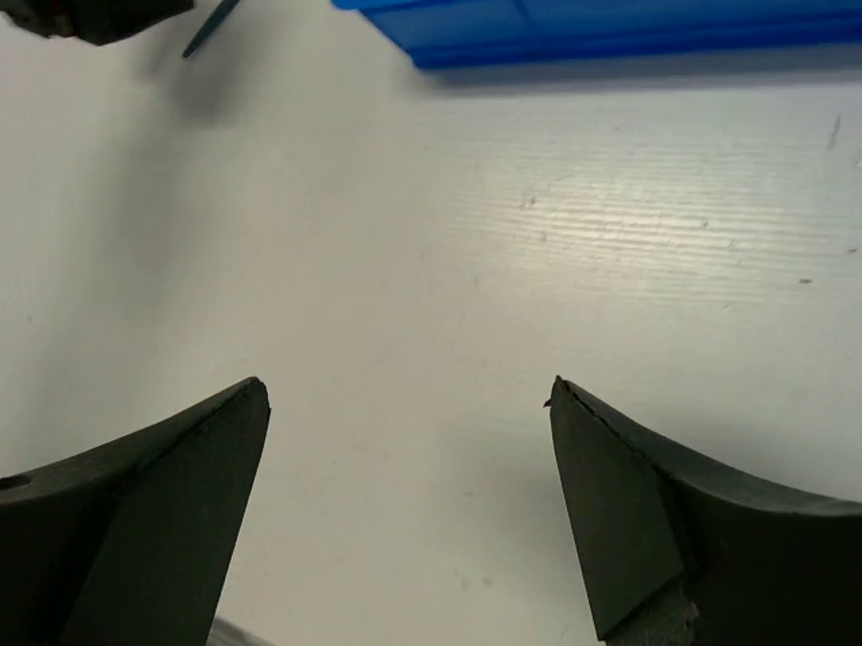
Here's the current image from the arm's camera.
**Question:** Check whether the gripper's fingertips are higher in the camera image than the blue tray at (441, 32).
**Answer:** no

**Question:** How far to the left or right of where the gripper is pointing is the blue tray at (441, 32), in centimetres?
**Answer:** 1 centimetre right

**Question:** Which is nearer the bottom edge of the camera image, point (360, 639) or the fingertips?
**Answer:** point (360, 639)

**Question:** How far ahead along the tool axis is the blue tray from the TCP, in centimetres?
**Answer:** approx. 22 centimetres

